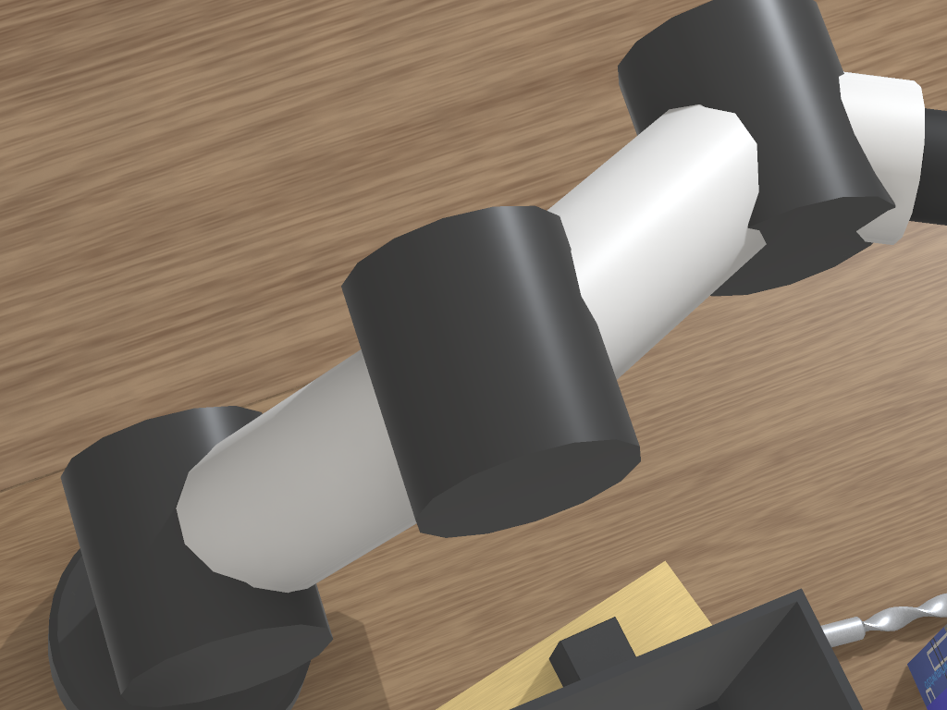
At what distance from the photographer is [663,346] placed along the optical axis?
1597 millimetres

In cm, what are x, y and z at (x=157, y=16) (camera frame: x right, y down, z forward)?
(-27.0, -28.9, 255.5)

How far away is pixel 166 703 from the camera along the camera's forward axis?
1376 millimetres

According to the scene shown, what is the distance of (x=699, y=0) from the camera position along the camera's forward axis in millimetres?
2640

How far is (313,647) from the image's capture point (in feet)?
4.47

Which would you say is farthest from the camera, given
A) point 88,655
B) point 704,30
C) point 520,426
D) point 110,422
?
point 110,422

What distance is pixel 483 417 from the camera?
1198 millimetres

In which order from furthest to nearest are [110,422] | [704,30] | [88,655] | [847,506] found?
1. [110,422]
2. [847,506]
3. [88,655]
4. [704,30]

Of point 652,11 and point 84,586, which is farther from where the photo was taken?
point 652,11

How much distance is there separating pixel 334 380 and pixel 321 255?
1226 mm

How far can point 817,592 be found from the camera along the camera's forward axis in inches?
61.27

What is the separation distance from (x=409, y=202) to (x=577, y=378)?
1.32 m

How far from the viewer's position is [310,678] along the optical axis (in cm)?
149.9

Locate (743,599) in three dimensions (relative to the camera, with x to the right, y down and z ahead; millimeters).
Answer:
(139, 127, 1549)

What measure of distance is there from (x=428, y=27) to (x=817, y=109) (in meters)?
1.28

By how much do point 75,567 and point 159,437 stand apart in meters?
0.16

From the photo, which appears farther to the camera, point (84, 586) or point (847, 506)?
point (847, 506)

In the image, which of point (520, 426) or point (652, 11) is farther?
point (652, 11)

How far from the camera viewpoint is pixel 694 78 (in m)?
1.34

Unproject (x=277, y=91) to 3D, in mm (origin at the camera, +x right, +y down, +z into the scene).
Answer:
(-166, -224, 2545)

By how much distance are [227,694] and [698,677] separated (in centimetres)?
22.8

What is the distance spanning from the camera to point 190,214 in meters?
2.49

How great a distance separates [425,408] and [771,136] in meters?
0.22
